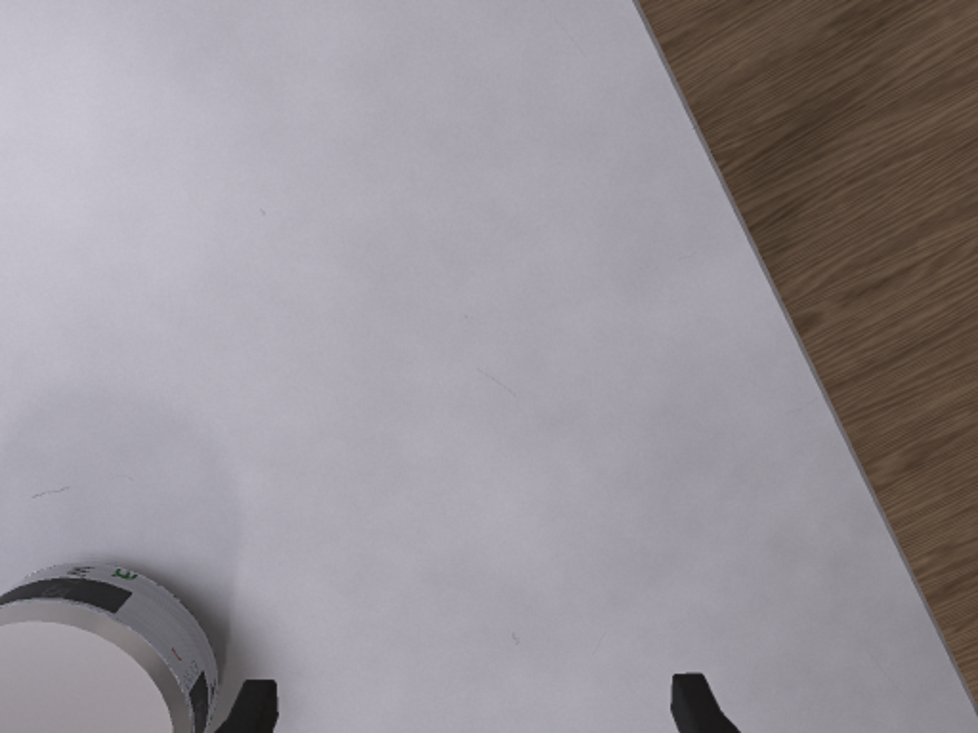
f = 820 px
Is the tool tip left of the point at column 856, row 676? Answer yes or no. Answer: Yes
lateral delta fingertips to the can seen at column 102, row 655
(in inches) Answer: Left by 4.5 in
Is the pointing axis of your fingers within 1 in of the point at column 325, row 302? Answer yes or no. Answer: No
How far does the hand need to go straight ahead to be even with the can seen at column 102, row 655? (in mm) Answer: About 111 mm
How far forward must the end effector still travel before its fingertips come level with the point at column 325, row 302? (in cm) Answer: About 14.3 cm
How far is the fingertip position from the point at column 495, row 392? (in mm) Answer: About 143 mm
